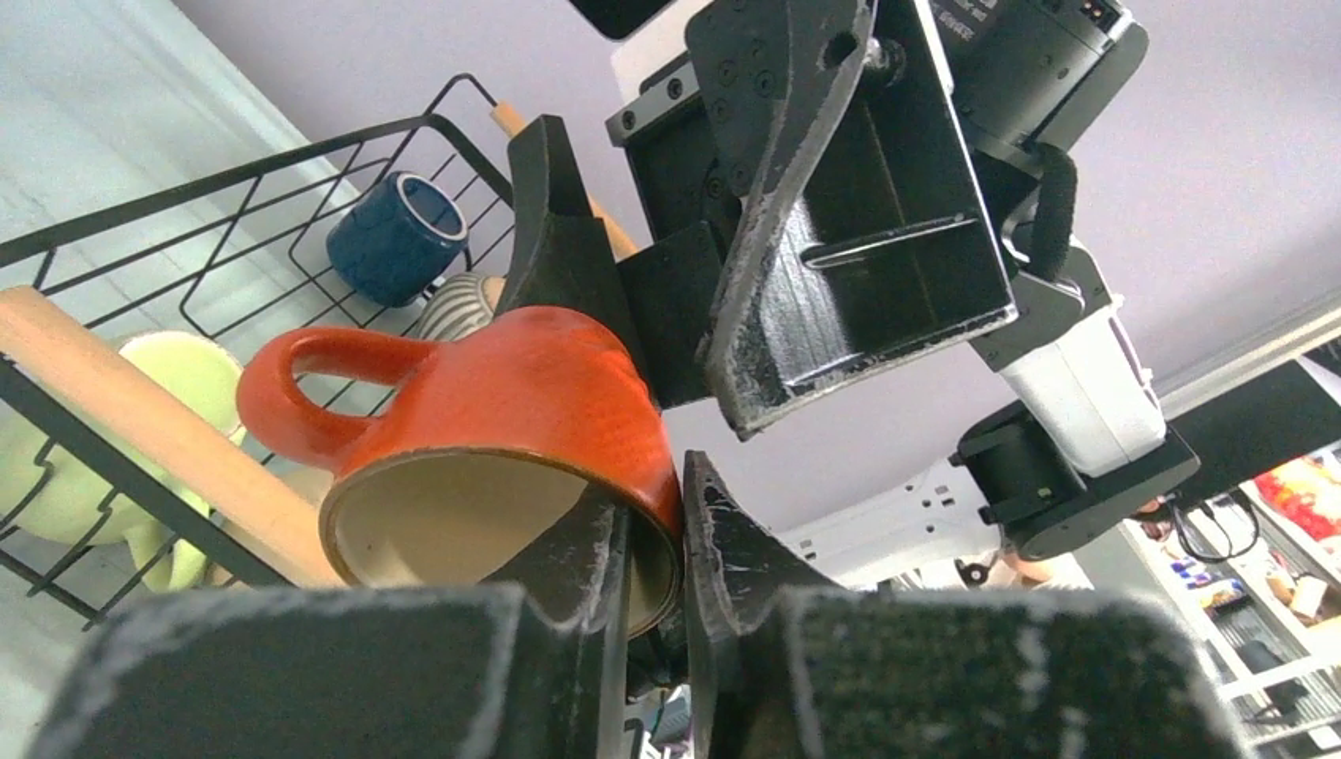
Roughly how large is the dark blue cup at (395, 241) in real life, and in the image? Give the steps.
True size ≈ 11.2 cm
Opposite edges: (351, 286), (444, 193)
Size in the image = √((444 − 351)² + (286 − 193)²) = 132 px
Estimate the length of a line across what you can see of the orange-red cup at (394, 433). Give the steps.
True size ≈ 7.3 cm
Opposite edges: (238, 405), (677, 486)
Size in the image = √((677 − 238)² + (486 − 405)²) = 446 px
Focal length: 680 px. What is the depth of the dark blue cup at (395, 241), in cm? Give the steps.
Distance from the camera = focal length × true size ÷ size in the image = 680 × 11.2 ÷ 132 = 57.7 cm
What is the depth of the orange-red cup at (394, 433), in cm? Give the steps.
Distance from the camera = focal length × true size ÷ size in the image = 680 × 7.3 ÷ 446 = 11.1 cm
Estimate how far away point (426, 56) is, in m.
0.671
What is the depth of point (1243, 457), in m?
0.783
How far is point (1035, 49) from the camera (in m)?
0.200
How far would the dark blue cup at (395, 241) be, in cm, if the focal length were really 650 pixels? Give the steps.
Distance from the camera = focal length × true size ÷ size in the image = 650 × 11.2 ÷ 132 = 55.2 cm
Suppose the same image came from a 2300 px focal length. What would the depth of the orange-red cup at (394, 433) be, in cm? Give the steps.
Distance from the camera = focal length × true size ÷ size in the image = 2300 × 7.3 ÷ 446 = 37.6 cm
